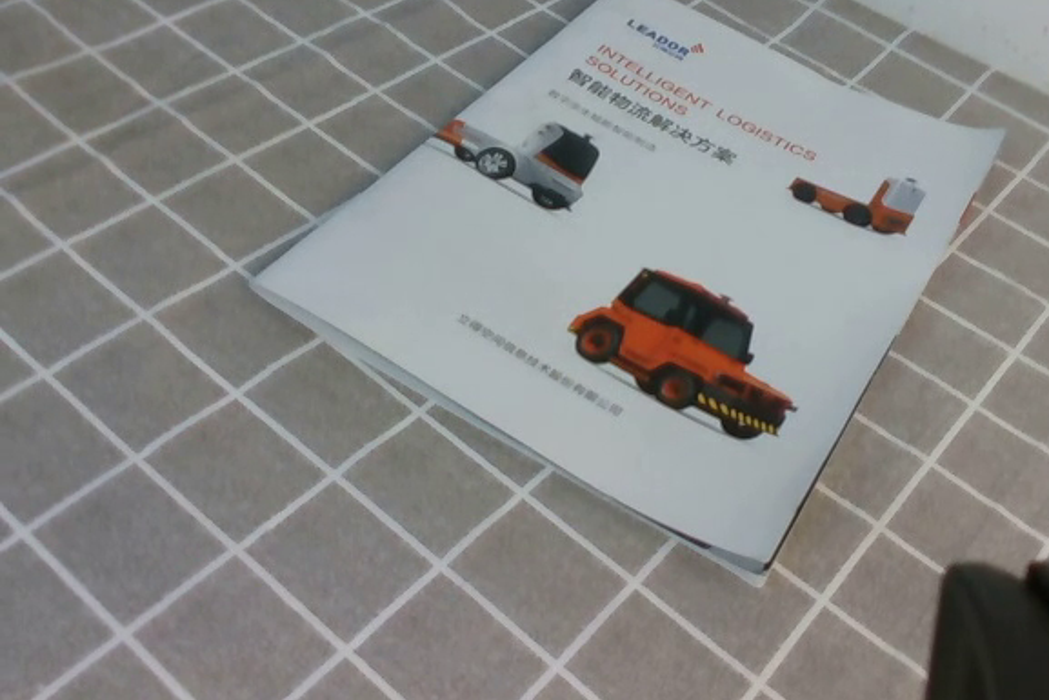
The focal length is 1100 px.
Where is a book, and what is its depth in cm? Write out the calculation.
Location: (637, 237)
Endpoints: (453, 121), (881, 359)
Size in pixels = sqrt((881 - 453)^2 + (359 - 121)^2) = 490 px
Physical size: about 21.2 cm
Depth = focal length * physical size / size in pixels = 1100 * 21.2 / 490 = 47.6 cm
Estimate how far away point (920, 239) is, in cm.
49.2
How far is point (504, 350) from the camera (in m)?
0.41
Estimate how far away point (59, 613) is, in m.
0.32
